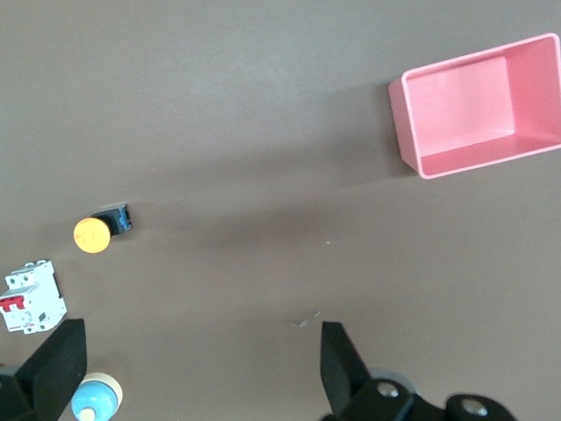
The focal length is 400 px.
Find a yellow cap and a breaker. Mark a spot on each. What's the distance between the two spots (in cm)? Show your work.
Yellow cap: at (91, 231), depth: about 42.4 cm
Breaker: at (31, 308), depth: about 46.1 cm
Offset across the image: about 12.6 cm
Depth offset = 46.1 - 42.4 = 3.7 cm
Total distance = sqrt(offset across the image^2 + depth offset^2) = sqrt(12.6^2 + 3.7^2) = 13.1 cm
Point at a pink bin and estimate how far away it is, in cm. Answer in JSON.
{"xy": [485, 107], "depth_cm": 44.7}
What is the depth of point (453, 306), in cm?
49.4
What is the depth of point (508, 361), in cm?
50.3
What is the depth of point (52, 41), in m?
0.463
